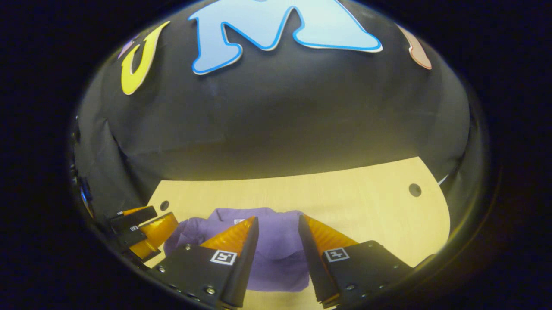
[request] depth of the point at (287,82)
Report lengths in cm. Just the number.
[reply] 22.2
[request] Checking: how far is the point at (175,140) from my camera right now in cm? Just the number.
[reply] 33.6
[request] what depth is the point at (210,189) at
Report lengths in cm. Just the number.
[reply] 43.4
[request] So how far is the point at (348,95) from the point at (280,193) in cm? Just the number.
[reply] 32.6
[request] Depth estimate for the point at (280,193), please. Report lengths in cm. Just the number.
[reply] 37.8
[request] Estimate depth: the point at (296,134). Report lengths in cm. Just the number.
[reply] 31.2
